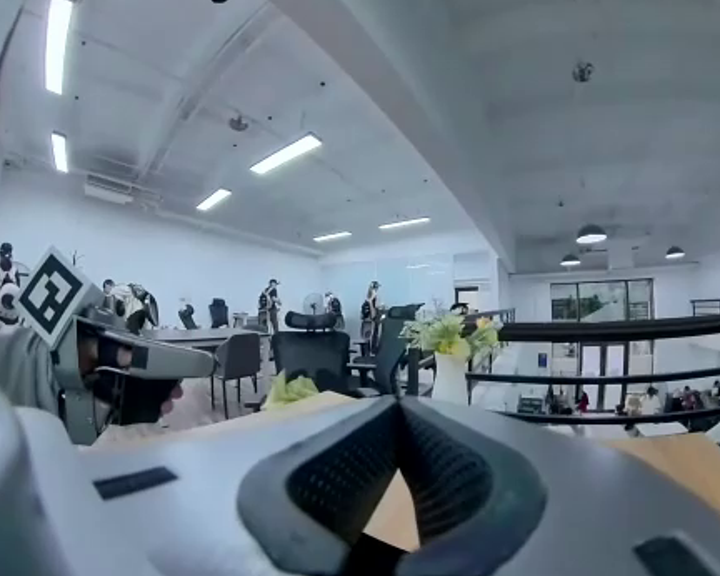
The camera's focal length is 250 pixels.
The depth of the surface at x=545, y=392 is 5416 mm.
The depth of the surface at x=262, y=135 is 3260 mm.
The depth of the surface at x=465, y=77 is 1960 mm.
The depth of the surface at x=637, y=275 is 3648 mm.
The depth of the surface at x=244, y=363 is 2260 mm.
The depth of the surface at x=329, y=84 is 2365 mm.
